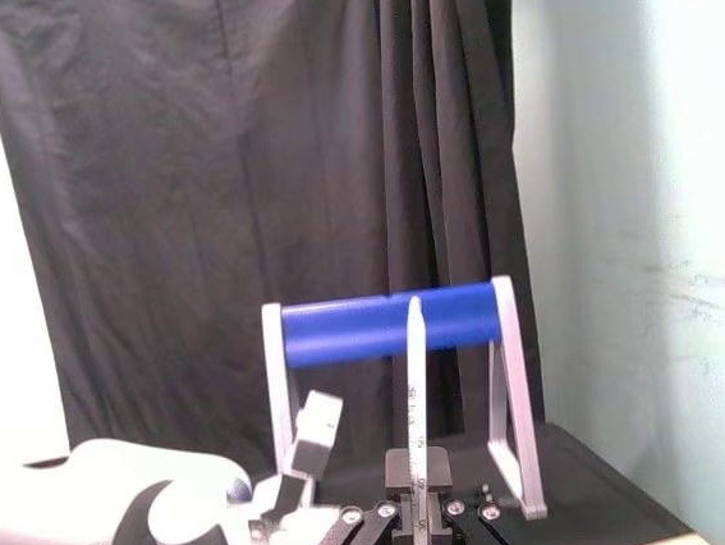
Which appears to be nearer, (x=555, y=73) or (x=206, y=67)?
(x=555, y=73)

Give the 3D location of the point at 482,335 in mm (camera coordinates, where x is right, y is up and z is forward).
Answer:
(144, -76, 594)

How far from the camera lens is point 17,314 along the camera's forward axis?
1.404 meters

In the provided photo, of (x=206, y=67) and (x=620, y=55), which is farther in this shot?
(x=206, y=67)

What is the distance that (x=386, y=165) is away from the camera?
3.590 feet

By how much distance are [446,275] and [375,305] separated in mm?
470

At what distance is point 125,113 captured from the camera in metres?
1.330

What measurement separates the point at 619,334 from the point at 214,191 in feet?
3.341

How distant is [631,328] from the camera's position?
99.7cm

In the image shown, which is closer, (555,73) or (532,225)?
(555,73)

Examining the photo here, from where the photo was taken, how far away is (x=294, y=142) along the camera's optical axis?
1256 millimetres

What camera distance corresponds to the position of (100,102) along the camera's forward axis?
134.5cm

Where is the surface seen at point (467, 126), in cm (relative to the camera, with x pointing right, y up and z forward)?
(19.0, 26.5, 90.7)

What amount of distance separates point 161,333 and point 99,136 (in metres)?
0.545

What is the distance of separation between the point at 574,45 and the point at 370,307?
2.702 ft

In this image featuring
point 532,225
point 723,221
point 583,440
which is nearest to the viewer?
point 723,221

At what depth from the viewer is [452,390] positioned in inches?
44.17

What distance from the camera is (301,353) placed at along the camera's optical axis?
0.586 metres

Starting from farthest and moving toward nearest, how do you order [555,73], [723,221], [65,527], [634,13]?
[555,73] > [634,13] > [723,221] > [65,527]

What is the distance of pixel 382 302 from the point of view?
0.598 meters

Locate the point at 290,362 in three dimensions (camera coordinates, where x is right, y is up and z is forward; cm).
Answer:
(-8.2, -10.4, 58.5)

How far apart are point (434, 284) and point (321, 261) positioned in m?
0.314

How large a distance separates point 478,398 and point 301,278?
0.552m
